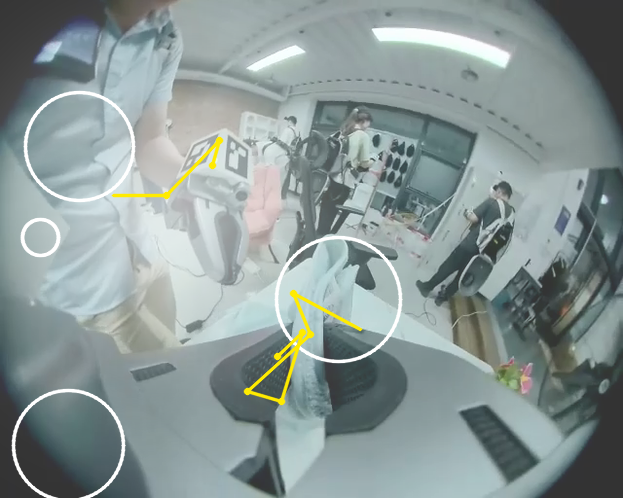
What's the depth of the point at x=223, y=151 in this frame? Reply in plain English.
Around 0.14 meters.
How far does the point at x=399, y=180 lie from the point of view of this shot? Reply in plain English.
That's 2.47 meters.
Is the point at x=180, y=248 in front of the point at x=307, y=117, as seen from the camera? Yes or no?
yes
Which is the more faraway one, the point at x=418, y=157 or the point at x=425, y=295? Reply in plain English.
My answer is the point at x=418, y=157.
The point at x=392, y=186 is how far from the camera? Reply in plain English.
Somewhere near 2.59 meters.
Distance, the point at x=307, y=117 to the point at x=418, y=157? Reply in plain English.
Somewhere around 2.70 meters.
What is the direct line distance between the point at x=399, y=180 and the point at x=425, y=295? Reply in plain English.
Straight line: 2.17 meters.
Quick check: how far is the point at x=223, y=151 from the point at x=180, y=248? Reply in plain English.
About 1.75 meters, straight-line.
